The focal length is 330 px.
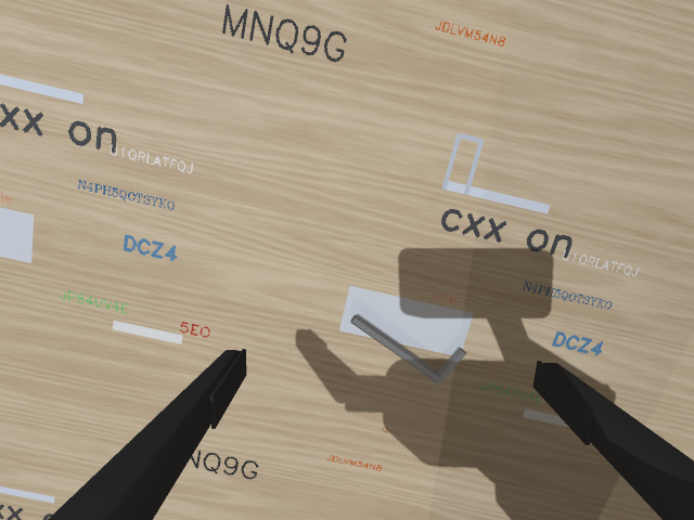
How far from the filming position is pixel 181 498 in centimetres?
19.4

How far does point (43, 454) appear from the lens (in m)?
0.189

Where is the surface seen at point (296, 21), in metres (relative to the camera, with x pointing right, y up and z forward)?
(-0.022, 0.106, 0.146)

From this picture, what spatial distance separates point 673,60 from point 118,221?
26.9cm

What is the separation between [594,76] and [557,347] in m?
0.132

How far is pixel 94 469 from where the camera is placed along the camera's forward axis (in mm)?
190

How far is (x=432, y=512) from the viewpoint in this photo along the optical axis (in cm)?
19.4

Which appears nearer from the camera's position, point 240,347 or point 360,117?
point 360,117

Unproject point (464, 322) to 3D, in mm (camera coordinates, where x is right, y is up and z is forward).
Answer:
(61, -32, 172)

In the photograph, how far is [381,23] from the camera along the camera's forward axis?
146 millimetres

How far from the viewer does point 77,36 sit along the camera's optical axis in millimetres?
148

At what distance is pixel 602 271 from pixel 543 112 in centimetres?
8.4

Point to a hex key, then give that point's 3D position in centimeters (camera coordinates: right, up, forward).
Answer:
[409, 355], at (3.2, -5.0, 17.0)

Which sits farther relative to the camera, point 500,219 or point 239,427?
point 239,427

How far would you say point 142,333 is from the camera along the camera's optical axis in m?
0.174

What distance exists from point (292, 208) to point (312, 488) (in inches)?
6.33

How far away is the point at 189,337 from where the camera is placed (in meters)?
0.174
